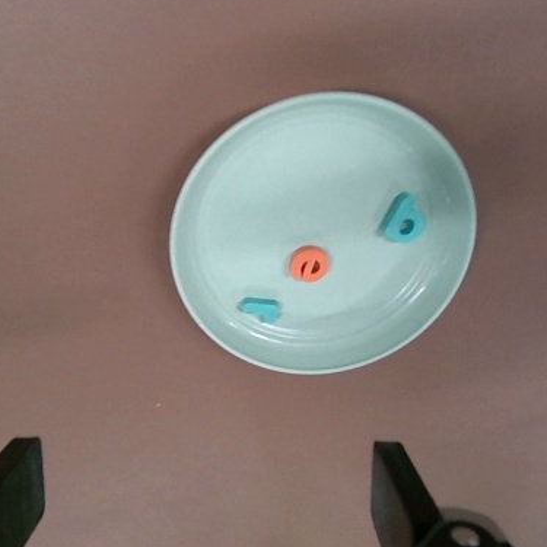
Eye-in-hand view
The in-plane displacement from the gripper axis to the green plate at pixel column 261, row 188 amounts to 2 centimetres right and 7 centimetres up.
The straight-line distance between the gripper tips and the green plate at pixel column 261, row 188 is 23 centimetres.
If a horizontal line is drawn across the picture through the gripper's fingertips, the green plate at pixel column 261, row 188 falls above it.
